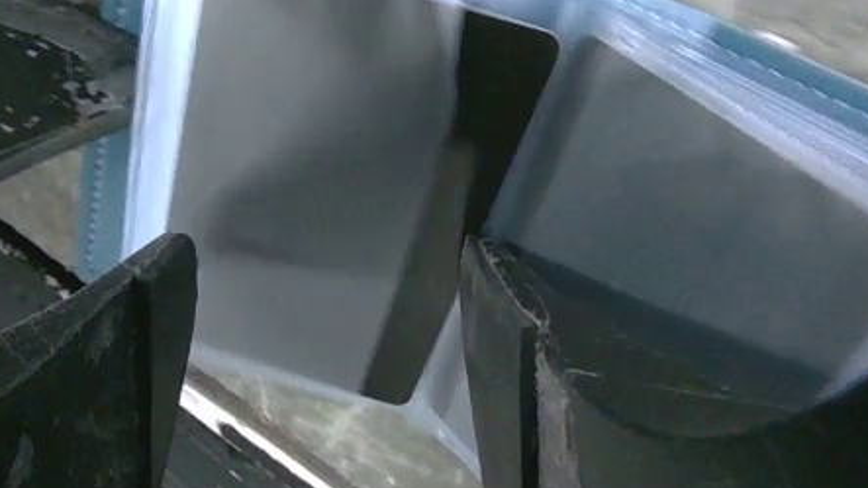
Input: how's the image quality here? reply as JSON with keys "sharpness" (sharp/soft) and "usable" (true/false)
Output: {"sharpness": "soft", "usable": true}
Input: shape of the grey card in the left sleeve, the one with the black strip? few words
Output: rectangular with rounded corners
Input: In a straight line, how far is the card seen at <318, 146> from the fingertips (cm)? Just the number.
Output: 2.1
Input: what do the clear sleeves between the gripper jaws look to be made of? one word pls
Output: Plastic
